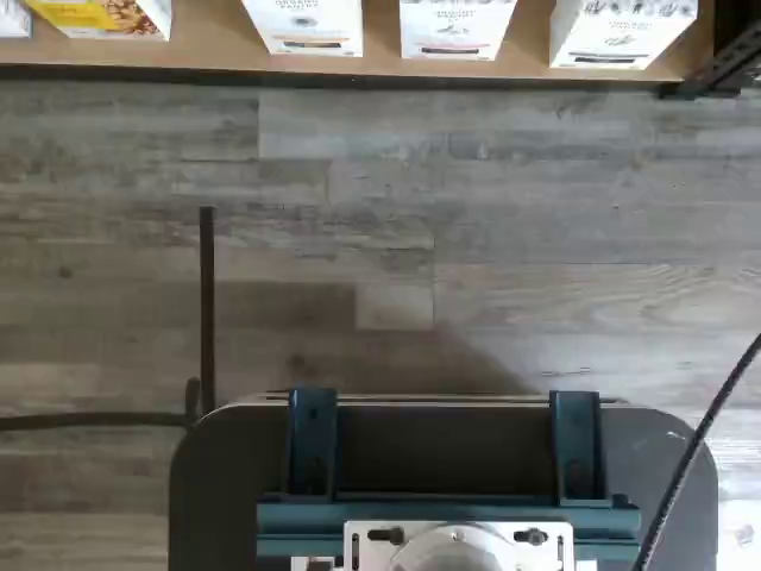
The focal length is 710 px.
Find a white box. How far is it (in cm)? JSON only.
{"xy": [622, 35], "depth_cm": 79.4}
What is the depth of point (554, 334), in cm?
99.1
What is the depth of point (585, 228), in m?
0.991
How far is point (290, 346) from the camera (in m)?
1.003
